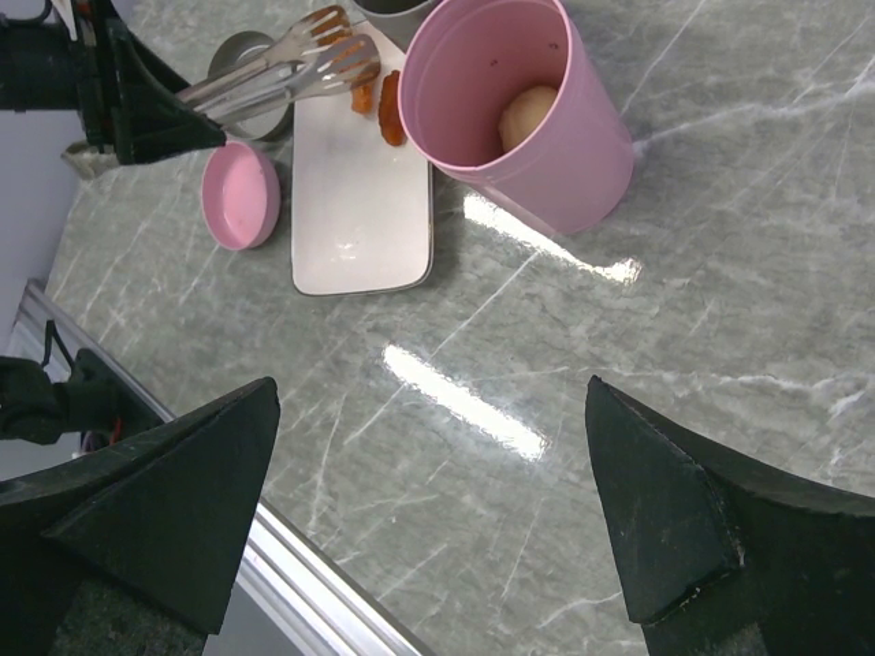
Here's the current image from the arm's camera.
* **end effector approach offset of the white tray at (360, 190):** 338 millimeters.
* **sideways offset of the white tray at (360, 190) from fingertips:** Left: 80 millimeters.
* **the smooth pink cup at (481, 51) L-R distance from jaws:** Right: 25 millimeters.
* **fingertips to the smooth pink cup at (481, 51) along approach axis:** 273 millimeters.
